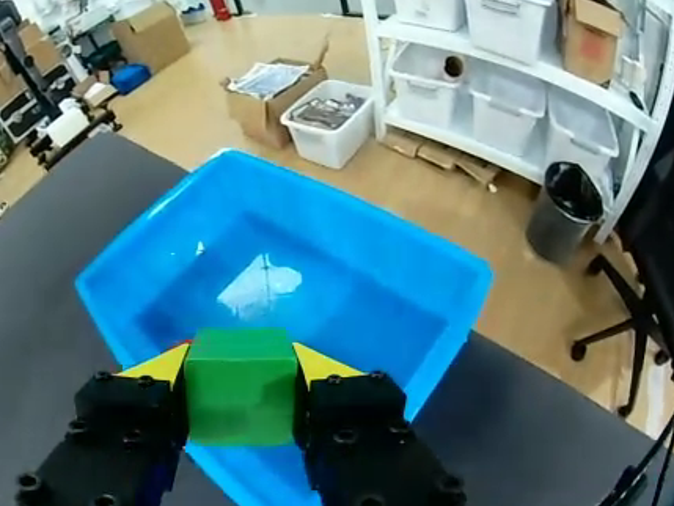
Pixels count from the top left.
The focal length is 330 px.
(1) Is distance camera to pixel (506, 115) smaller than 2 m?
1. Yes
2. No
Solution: 1. Yes
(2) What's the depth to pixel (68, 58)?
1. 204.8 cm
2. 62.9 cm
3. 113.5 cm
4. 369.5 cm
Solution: 1. 204.8 cm
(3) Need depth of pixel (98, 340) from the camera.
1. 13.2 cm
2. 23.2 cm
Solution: 2. 23.2 cm
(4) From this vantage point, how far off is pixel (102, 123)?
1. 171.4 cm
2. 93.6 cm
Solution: 1. 171.4 cm
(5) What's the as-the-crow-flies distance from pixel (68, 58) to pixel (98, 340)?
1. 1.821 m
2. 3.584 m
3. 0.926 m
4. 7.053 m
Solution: 2. 3.584 m
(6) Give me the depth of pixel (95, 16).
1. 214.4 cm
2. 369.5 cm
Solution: 1. 214.4 cm
